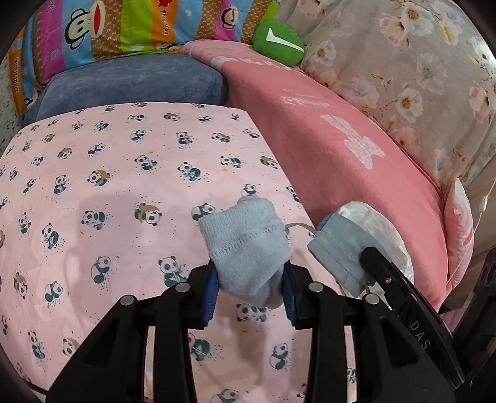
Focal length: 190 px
> I'd like to know the width of the light blue sock seen at column 245, row 237. Use a full sentence.
The breadth of the light blue sock seen at column 245, row 237 is about 41 mm.
> Is it the pink panda sheet seen at column 107, row 192 or the green cushion seen at column 274, row 39 that's closer to the camera? Use a full sentence.
Between the pink panda sheet seen at column 107, row 192 and the green cushion seen at column 274, row 39, the lens is nearest to the pink panda sheet.
> Guess how far the blue cushion seen at column 162, row 77 is from the lens. Use a full sentence.
The blue cushion seen at column 162, row 77 appears at a camera distance of 499 mm.
> Measure how far the blue cushion seen at column 162, row 77 and the pink panda sheet seen at column 107, row 192 are from each other. Use a full sentence.
Going straight from the blue cushion seen at column 162, row 77 to the pink panda sheet seen at column 107, row 192 covers 513 mm.
